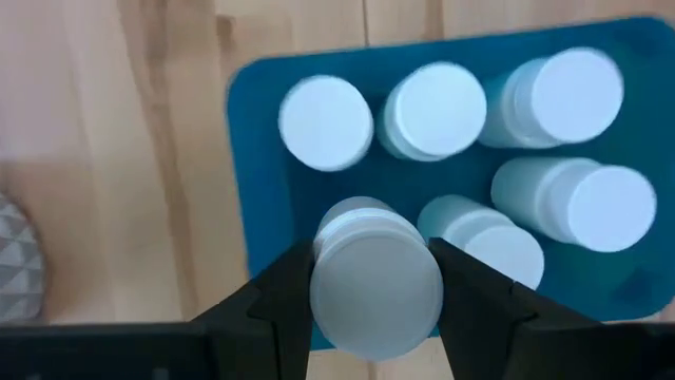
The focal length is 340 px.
camera distance difference the basket @ (258, 190) vs the sixth pill bottle @ (374, 277):
68 mm
farther target (the surface at (173, 233), the surface at (446, 72)):
The surface at (173, 233)
depth at the surface at (334, 305):
89 mm
camera-to-surface at (404, 205) distance:
210 mm
the surface at (288, 301) z-depth:
71 mm
